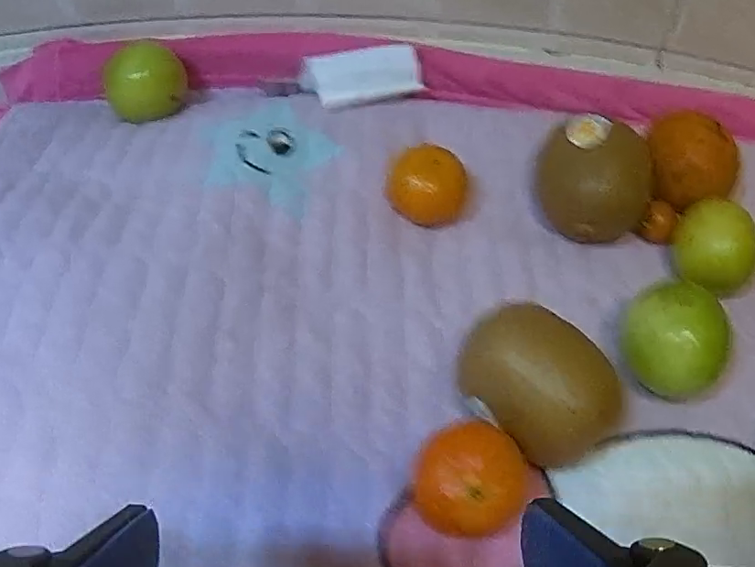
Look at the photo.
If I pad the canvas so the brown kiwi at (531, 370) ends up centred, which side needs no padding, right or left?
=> Left
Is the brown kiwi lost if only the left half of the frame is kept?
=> Yes
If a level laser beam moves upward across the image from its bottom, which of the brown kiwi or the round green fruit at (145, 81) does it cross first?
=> The brown kiwi
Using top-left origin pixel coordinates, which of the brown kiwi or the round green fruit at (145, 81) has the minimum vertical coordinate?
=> The round green fruit
